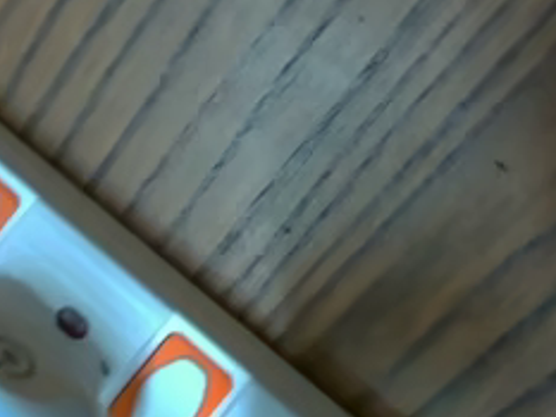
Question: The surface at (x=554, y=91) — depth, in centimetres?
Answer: 14.5

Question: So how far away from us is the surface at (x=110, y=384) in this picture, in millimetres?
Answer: 144

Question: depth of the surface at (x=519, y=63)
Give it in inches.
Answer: 5.7

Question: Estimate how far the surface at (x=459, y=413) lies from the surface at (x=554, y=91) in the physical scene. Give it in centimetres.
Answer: 6.3

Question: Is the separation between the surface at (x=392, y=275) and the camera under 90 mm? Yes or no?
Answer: No

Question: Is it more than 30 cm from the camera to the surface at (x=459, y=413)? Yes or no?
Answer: No

